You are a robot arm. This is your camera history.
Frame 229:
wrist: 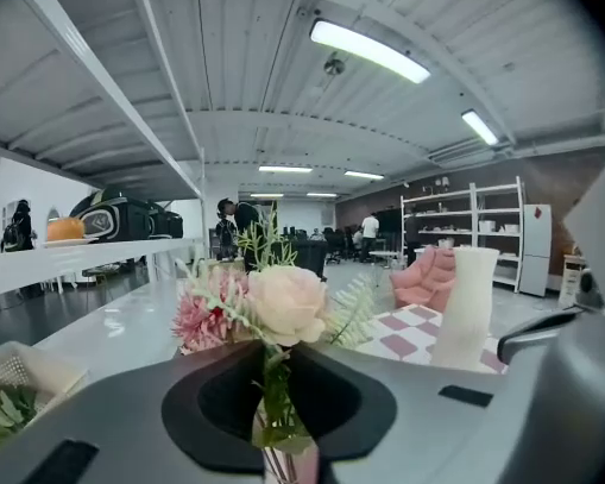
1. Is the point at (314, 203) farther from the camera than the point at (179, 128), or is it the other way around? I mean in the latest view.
The point at (314, 203) is farther.
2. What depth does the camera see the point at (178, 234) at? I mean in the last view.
About 1.31 m from the camera.
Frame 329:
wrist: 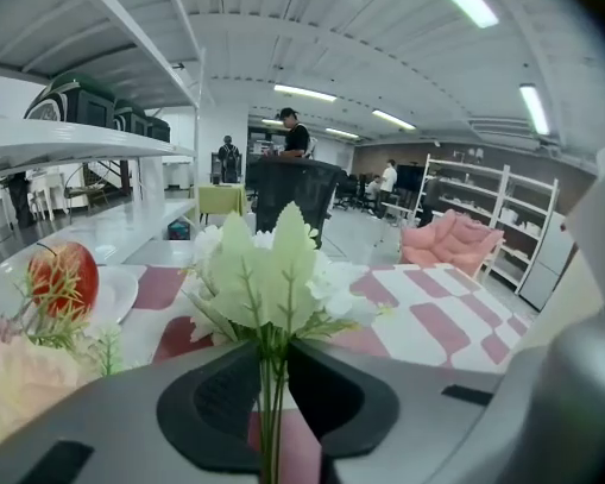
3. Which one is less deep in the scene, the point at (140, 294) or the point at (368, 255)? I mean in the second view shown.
It's the point at (140, 294).
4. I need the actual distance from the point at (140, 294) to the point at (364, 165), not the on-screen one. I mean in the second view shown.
That's roughly 6.60 m.
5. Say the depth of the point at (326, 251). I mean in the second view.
2.35 m.
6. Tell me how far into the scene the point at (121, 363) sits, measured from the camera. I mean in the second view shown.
0.08 m from the camera.
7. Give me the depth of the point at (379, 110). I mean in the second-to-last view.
The point at (379, 110) sits about 2.47 m away.
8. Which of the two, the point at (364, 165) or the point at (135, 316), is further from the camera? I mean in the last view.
The point at (364, 165) is the farther one.
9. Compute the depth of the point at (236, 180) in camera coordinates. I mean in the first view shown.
The camera is 4.86 m from the point at (236, 180).
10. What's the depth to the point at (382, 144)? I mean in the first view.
It's 3.32 m away.
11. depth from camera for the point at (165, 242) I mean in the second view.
I'd estimate 1.41 m.
